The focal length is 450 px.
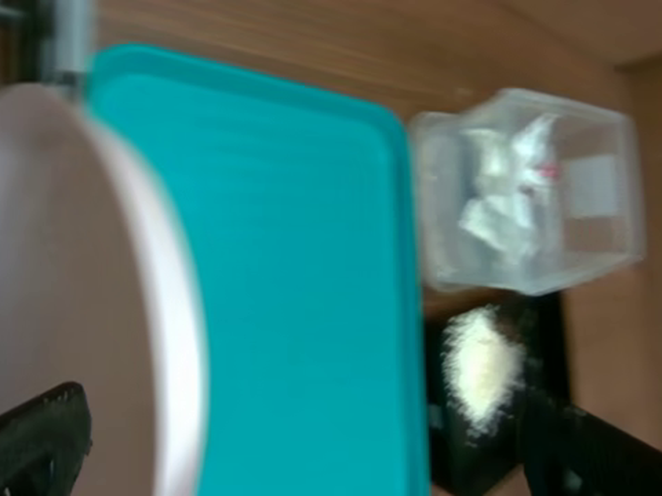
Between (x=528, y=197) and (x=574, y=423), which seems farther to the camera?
(x=528, y=197)

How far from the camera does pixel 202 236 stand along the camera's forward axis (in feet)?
1.005

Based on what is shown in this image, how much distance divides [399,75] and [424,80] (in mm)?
40

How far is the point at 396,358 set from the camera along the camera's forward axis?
1.414 ft

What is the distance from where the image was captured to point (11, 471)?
0.224ft

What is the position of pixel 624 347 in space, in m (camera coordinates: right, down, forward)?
(0.532, 0.182, 0.839)

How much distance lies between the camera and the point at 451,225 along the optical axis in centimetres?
49.1

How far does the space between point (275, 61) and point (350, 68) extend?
0.087 meters

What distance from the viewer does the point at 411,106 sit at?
0.473 m

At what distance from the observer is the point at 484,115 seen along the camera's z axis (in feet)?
1.331

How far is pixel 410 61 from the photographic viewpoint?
47.6cm

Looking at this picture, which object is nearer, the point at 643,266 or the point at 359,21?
the point at 359,21

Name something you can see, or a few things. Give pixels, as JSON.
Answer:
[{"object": "white plate", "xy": [44, 277]}]

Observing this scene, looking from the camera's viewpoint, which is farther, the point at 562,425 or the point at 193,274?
the point at 193,274

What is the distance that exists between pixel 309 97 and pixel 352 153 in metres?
0.067

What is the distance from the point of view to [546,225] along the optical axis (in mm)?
639

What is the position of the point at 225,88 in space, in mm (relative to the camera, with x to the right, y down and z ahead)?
(-77, -116, 322)

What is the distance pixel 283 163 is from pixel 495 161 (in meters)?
0.262
